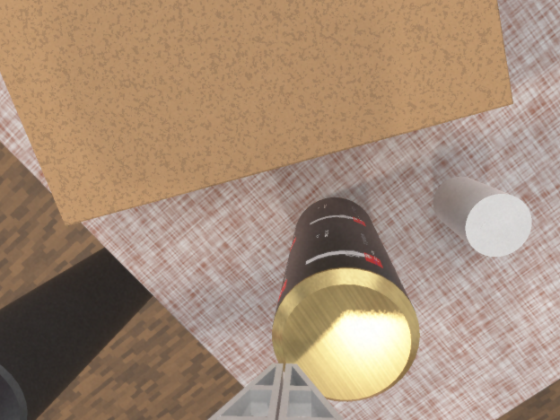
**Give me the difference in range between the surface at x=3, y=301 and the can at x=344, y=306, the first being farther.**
120.0 cm

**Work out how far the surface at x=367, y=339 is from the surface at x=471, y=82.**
12.1 cm

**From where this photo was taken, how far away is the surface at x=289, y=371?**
12.8 cm

